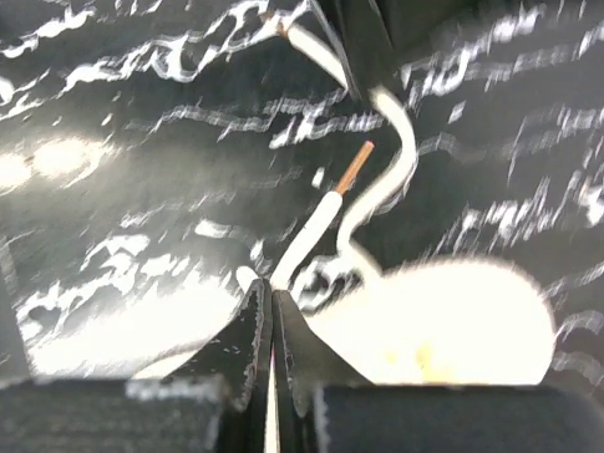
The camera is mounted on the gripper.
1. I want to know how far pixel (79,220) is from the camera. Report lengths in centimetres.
Depth: 28.8 cm.
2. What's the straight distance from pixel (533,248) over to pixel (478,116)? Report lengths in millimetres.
About 89 mm, straight-line.
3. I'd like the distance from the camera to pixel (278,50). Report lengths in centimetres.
The camera is 30.0 cm from pixel (278,50).
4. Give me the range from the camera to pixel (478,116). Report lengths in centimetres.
The depth is 30.9 cm.
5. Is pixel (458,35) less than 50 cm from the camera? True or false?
true
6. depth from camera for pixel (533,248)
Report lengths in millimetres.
310 mm or so.
